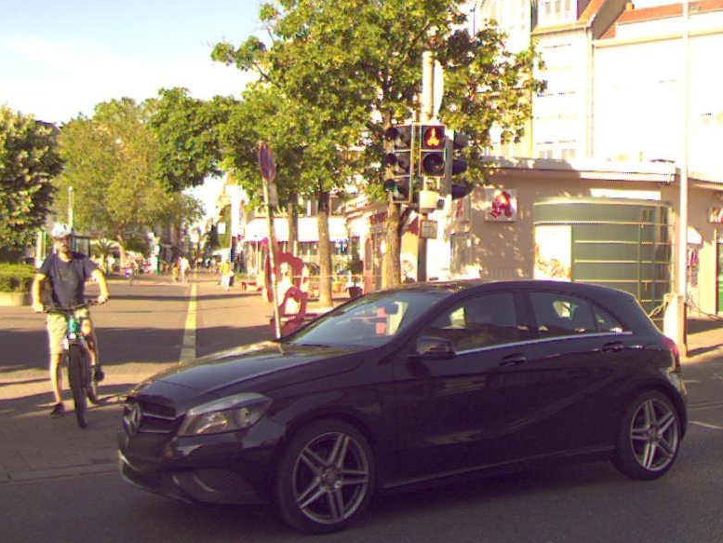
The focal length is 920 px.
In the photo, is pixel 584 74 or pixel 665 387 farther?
pixel 584 74

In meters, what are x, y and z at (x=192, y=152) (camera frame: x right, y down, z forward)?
(-4.66, -3.15, 25.18)

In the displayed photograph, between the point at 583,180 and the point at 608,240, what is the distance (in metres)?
6.48

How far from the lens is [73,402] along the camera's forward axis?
863cm

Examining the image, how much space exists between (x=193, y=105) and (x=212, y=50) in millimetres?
1670

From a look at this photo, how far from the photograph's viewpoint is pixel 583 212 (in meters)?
17.9

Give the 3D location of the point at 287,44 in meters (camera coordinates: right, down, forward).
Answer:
(-1.48, -4.40, 18.31)

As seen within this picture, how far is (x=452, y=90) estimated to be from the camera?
18101 mm

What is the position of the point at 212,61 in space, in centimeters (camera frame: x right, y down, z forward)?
(-437, -595, 2692)

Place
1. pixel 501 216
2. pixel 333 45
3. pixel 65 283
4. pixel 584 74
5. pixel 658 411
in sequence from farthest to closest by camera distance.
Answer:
1. pixel 584 74
2. pixel 501 216
3. pixel 333 45
4. pixel 65 283
5. pixel 658 411

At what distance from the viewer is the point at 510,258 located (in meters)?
23.7

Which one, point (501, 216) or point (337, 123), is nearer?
point (337, 123)

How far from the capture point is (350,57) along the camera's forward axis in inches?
655

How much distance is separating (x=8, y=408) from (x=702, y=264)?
22.1m

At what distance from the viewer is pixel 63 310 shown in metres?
9.01

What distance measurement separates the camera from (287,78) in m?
17.3

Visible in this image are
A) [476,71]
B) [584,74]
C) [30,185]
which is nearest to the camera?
[476,71]

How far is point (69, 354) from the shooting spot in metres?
8.87

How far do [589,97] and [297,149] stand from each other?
41.4 m

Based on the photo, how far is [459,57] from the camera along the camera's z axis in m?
18.9

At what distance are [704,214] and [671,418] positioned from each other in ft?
70.4

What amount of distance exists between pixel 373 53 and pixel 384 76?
871 mm

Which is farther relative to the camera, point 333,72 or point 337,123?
point 337,123
